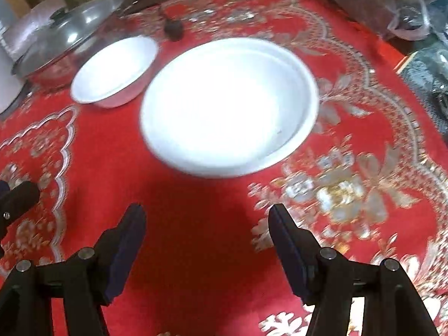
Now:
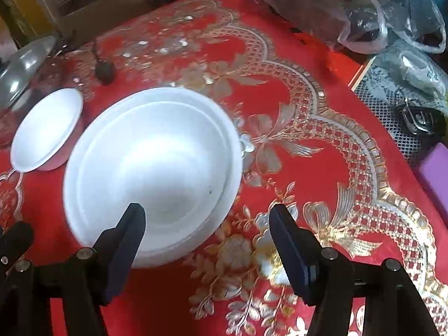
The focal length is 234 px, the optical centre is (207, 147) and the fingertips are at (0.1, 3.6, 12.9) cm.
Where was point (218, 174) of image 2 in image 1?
[291, 117]
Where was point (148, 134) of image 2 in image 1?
[226, 78]
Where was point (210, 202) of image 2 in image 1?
[278, 139]
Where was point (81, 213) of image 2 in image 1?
[162, 133]
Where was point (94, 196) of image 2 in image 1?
[173, 123]
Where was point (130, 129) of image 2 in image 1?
[211, 71]
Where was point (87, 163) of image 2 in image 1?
[167, 92]
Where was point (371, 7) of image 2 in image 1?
[416, 6]
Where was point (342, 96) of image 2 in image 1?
[389, 76]
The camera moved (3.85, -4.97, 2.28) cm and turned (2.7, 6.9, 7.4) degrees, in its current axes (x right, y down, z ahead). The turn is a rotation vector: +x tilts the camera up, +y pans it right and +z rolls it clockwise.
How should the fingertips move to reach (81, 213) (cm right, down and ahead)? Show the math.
Match in image 1: (162, 133)
Lens distortion: too large to triangulate
Estimated depth ≈ 16.5 cm
Right of the camera ≈ -10.2 cm
Down from the camera ≈ 5.3 cm
From the fingertips = (right, down, depth) - fingertips = (-10.2, 5.3, 16.5) - (0.1, 3.6, 12.9) = (-10.3, 1.7, 3.6) cm
Would closing now pinch that exact spot? no
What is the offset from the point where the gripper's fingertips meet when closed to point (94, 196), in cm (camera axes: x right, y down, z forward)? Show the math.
Match in image 1: (173, 123)
Lens distortion: too large to triangulate
Estimated depth ≈ 18.5 cm
Right of the camera ≈ -9.9 cm
Down from the camera ≈ 4.3 cm
From the fingertips = (right, down, depth) - fingertips = (-9.9, 4.3, 18.5) - (0.1, 3.6, 12.9) = (-10.0, 0.7, 5.6) cm
Would closing now pinch that exact spot? no
